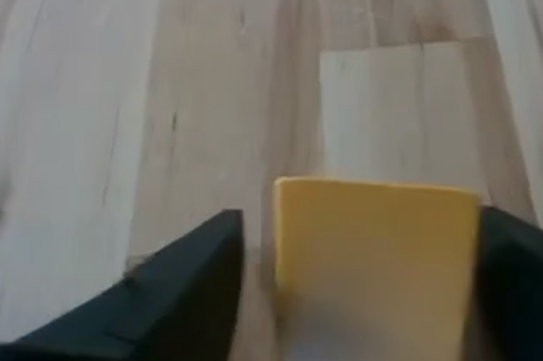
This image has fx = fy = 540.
Q1. Guess how far the orange block located at (375, 287) is from the lens.
1. 82 millimetres
2. 132 millimetres
A1. 1. 82 millimetres

